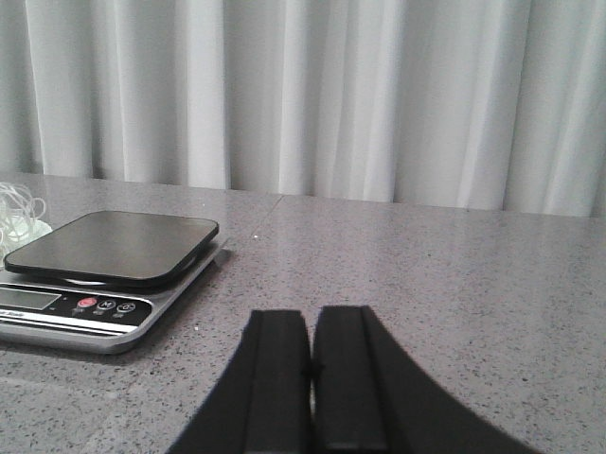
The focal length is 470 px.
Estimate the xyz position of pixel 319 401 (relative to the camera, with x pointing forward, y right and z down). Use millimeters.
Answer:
(78, 3, 31)

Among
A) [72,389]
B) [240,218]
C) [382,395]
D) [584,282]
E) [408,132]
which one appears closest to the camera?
[382,395]

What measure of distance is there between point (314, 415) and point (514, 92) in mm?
692

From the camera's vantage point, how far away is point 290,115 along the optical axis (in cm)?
71.4

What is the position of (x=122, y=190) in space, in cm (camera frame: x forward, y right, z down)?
(71.4, -27.1, -3.9)

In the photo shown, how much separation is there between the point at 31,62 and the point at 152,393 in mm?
655

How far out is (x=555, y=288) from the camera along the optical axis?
0.447m

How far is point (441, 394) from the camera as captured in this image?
2.92 inches

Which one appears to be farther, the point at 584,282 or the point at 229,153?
the point at 229,153

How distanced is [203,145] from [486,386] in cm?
57.9

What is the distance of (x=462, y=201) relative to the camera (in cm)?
72.1

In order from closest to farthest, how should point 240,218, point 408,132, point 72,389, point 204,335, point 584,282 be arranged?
1. point 72,389
2. point 204,335
3. point 584,282
4. point 240,218
5. point 408,132

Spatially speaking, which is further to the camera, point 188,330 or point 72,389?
point 188,330

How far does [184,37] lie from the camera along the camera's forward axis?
72.5 centimetres

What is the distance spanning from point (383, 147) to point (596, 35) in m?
0.307

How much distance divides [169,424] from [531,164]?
0.633 metres

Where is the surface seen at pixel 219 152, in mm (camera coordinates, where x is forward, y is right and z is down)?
(750, -130, -102)

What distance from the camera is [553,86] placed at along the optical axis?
0.657 m

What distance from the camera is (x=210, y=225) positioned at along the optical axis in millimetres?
465

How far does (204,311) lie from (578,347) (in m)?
0.284

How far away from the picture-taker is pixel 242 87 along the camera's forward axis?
736 mm

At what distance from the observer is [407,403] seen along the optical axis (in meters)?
0.071

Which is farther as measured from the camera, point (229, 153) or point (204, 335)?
point (229, 153)
